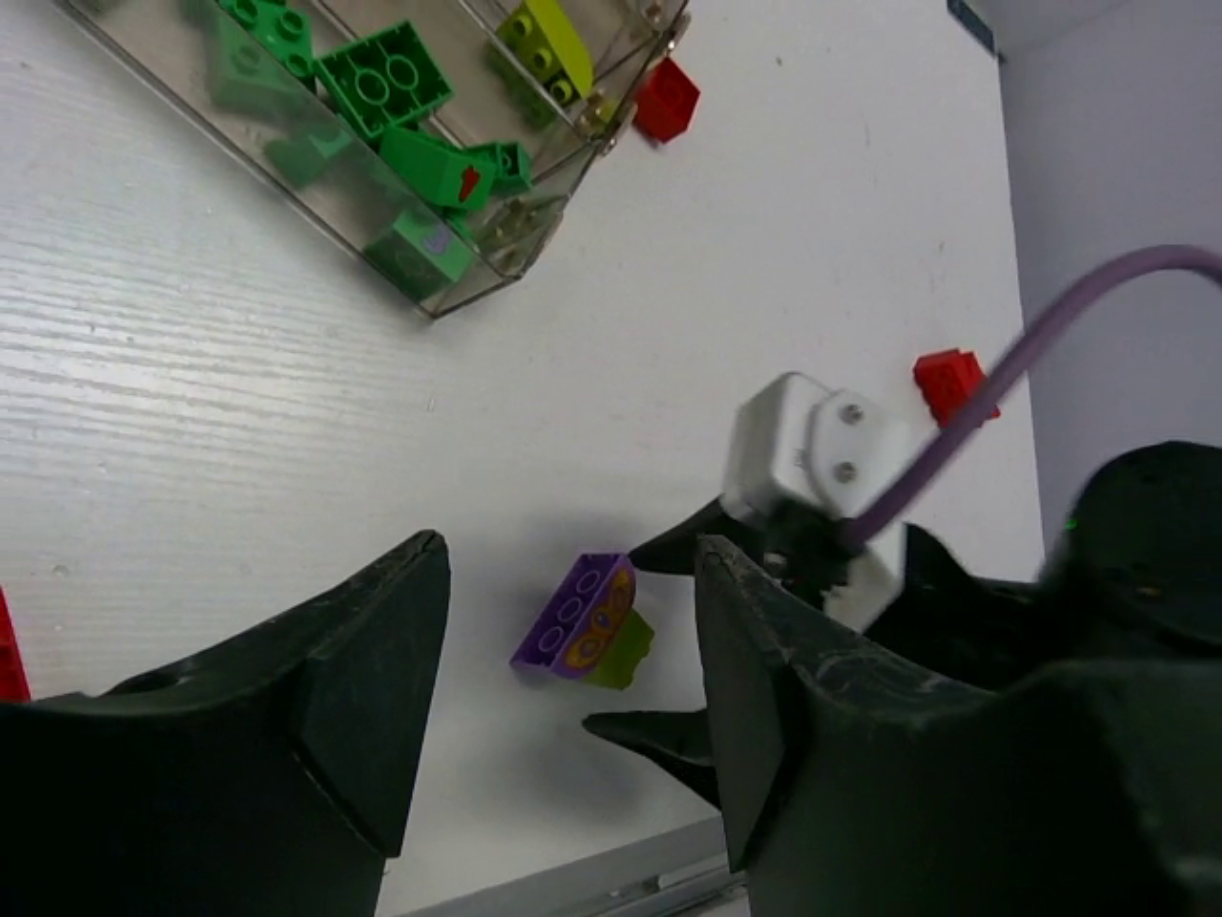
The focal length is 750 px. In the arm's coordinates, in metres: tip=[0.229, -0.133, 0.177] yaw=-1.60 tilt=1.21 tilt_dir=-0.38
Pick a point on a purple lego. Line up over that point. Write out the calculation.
Purple lego: pixel (566, 644)
Spot straight below the gripper: (281, 576)
Gap right in the image ≈ 0.107 m
Gap up in the image ≈ -0.027 m
Image right, in the arm's axes = (cos(yaw), sin(yaw)) = (cos(-1.60), sin(-1.60)) = (-0.029, -1.000)
Image up, in the arm's axes = (-sin(yaw), cos(yaw)) = (1.000, -0.029)
Move = gap right * image right + gap up * image up = 0.107 * (-0.029, -1.000) + (-0.027) * (1.000, -0.029) = (-0.030, -0.106) m
New position = tip + move = (0.229, -0.133) + (-0.030, -0.106) = (0.199, -0.239) m
Length of the move = sqrt((-0.030)^2 + (-0.106)^2) = 0.110 m
Lined up already (within 0.02 m)? 0.110 >= 0.02, so no
